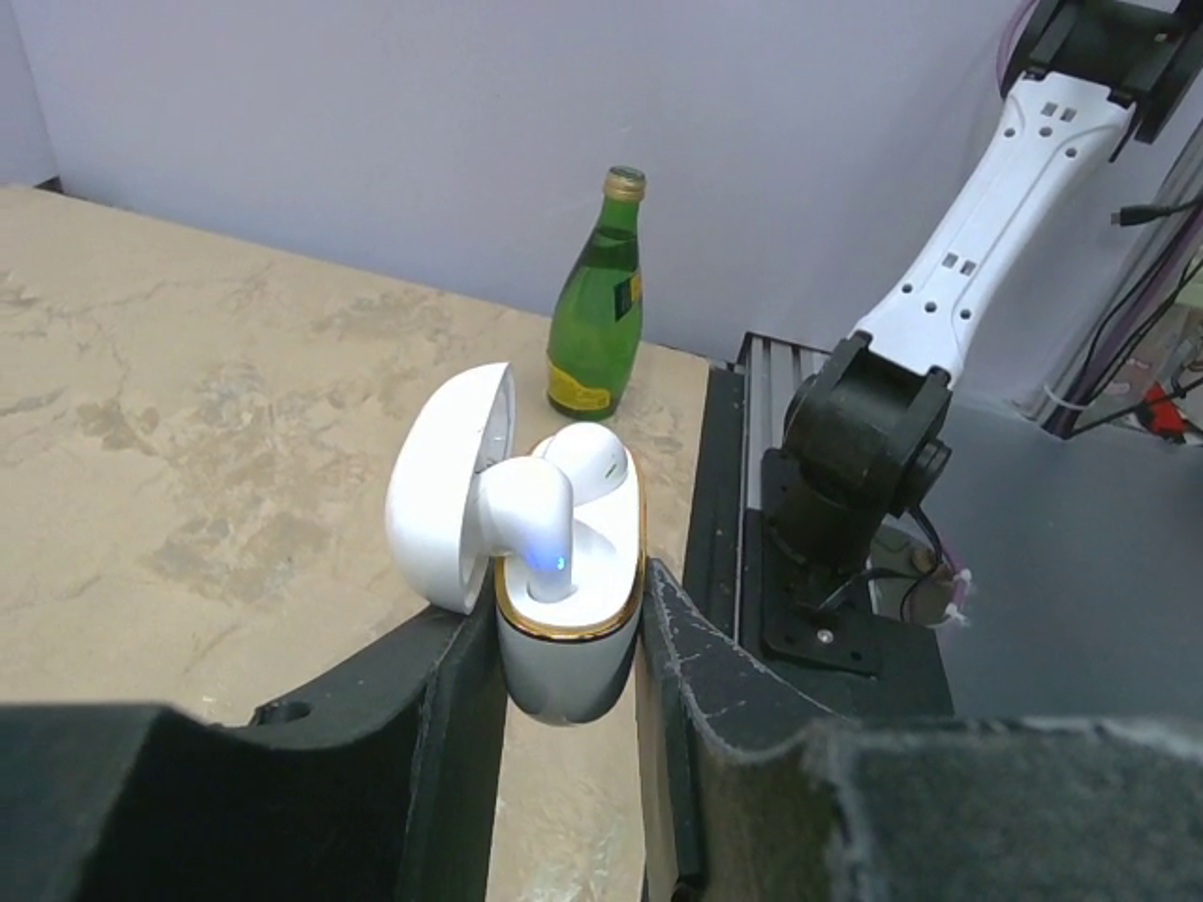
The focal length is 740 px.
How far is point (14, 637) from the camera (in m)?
0.35
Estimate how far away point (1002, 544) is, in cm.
54.4
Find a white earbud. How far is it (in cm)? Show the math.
Pixel: (591, 455)
Opposite edges: (562, 430), (612, 489)
Size in the image = sqrt((612 - 562)**2 + (489 - 430)**2) = 77 px
Real size ~ 1.4 cm
Depth = focal length * real size / size in the image = 740 * 1.4 / 77 = 13.5 cm
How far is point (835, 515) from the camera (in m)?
0.44
